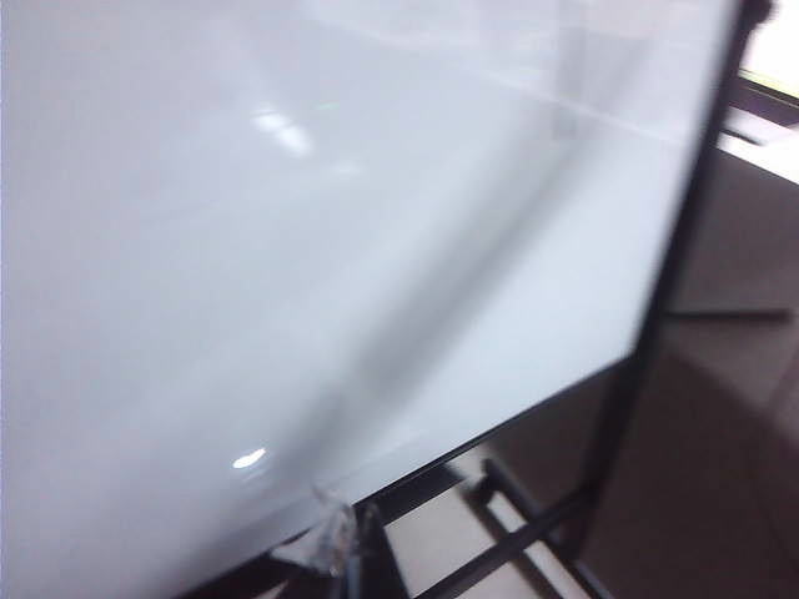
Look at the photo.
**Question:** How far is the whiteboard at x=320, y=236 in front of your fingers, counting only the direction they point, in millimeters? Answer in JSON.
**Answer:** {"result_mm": 282}

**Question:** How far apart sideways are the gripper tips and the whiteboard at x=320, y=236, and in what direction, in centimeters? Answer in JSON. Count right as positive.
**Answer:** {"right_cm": -5.3}

